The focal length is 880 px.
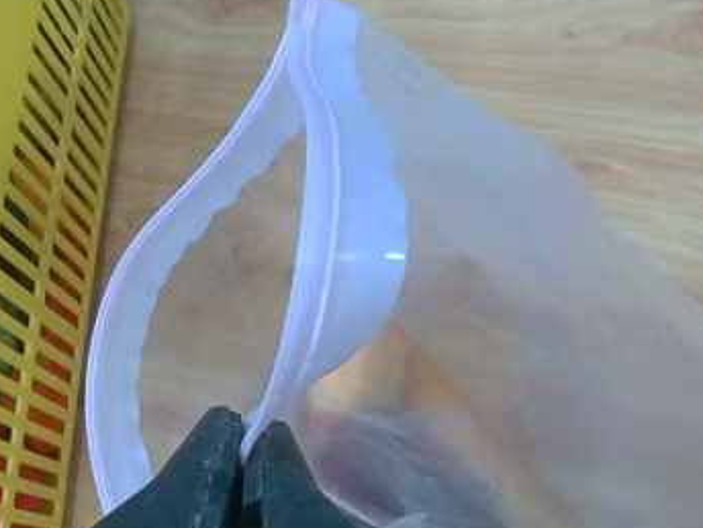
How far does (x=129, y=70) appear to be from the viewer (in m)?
0.581

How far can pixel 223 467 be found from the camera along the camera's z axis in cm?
11.3

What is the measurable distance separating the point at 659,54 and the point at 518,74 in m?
0.072

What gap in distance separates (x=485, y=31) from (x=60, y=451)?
0.332 meters

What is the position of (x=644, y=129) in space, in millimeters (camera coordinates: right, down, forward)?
(148, -67, 464)

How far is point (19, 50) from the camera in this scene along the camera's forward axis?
16.93 inches

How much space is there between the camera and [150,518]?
3.69 inches

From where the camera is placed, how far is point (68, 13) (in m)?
0.490

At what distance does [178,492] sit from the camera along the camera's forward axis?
10.4 cm

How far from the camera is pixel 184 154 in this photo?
21.12 inches

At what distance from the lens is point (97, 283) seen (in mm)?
510

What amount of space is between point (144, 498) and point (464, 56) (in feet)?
1.468

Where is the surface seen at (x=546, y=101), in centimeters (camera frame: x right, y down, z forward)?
(10.4, -8.6, 48.7)

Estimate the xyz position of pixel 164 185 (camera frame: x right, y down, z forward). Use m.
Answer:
(-0.114, -0.047, 0.530)

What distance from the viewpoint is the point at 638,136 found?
1.521 ft

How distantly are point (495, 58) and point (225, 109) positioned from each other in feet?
0.536

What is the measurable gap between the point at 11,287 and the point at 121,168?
15.9 cm

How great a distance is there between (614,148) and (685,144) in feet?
0.110
